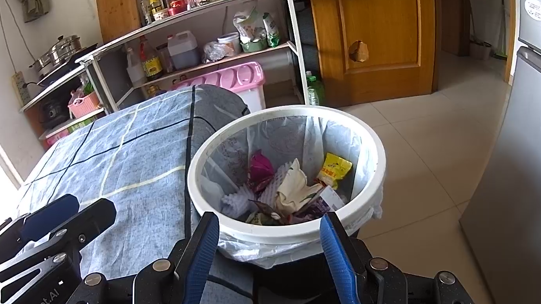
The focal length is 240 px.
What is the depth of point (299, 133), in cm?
39.1
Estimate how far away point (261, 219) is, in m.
0.304
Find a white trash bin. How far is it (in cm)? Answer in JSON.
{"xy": [289, 132], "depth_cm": 39.4}
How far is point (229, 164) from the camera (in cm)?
37.3
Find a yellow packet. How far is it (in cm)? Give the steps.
Location: (335, 168)
Edge pixels: (322, 166), (344, 176)
Size in pixels = sqrt((344 - 322)^2 + (176 - 166)^2) = 24 px
Real size ≈ 3.7 cm
Distance = focal length * real size / size in pixels = 240 * 3.7 / 24 = 37.0 cm
